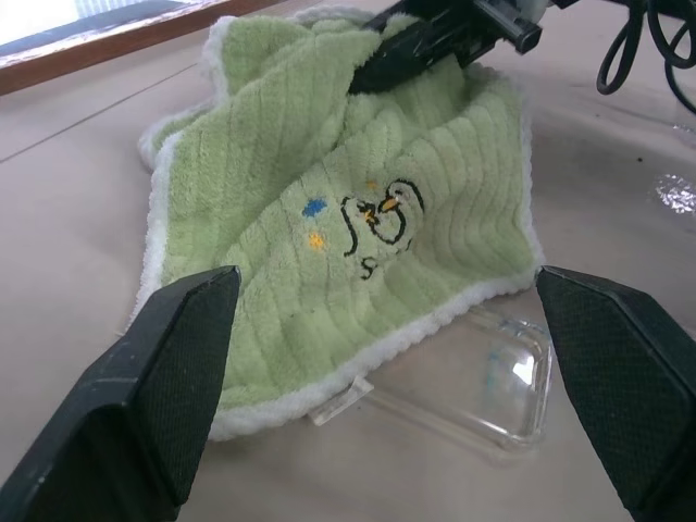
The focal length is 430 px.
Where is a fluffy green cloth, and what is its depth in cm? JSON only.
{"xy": [371, 216], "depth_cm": 17.8}
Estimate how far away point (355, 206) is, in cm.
17.7
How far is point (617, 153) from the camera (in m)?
0.304
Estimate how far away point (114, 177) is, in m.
0.200
